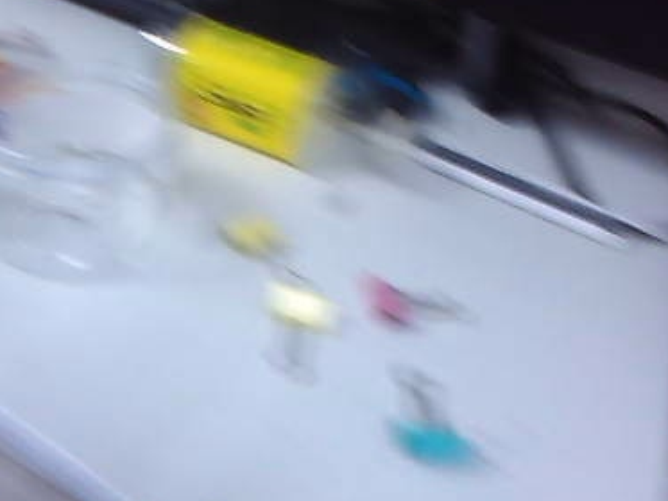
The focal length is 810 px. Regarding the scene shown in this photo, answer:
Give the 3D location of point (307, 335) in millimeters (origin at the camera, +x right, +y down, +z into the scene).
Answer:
(-13, 40, 388)

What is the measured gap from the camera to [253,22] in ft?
1.858

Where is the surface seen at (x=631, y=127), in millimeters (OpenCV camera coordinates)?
(218, -91, 620)

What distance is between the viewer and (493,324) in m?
0.423

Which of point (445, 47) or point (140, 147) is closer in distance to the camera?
point (140, 147)

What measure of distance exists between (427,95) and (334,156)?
0.375ft

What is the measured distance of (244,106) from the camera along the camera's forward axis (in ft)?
1.571

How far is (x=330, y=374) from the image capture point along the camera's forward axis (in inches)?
14.67

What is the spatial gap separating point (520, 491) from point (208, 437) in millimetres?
129

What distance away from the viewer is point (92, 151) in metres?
0.463

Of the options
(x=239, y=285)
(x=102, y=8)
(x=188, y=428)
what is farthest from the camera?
(x=102, y=8)

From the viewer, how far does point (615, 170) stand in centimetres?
57.2

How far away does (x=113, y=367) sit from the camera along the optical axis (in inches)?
13.73

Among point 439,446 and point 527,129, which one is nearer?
point 439,446

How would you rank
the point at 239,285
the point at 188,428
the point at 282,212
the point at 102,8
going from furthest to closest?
the point at 102,8
the point at 282,212
the point at 239,285
the point at 188,428

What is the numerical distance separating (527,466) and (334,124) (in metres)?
0.258

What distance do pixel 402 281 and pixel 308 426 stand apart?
4.41 inches

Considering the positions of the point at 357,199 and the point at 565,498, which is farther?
the point at 357,199

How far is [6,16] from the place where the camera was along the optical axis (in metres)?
0.564

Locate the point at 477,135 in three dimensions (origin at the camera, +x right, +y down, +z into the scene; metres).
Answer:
(0.098, -0.080, 0.567)

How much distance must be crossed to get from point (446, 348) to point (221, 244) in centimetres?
12.6

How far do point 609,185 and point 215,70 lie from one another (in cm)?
27.1

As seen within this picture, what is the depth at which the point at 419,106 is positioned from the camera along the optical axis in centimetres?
57.0
